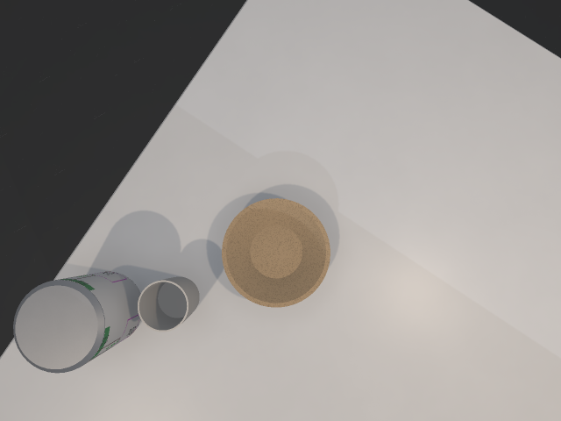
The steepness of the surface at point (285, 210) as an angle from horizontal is 45°.
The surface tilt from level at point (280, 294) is 45°.
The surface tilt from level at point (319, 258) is 45°.
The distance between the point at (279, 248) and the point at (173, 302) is 12.0 centimeters.
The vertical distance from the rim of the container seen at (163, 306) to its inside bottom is 5.7 centimeters.
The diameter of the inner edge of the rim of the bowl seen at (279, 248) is 9.8 centimeters.
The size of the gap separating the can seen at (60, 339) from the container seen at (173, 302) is 1.3 centimeters.
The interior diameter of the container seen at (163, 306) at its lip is 4.3 centimeters.
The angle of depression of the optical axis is 86°.
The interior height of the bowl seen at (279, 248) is 2.2 centimeters.
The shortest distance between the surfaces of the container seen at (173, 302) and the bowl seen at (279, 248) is 3.6 centimeters.
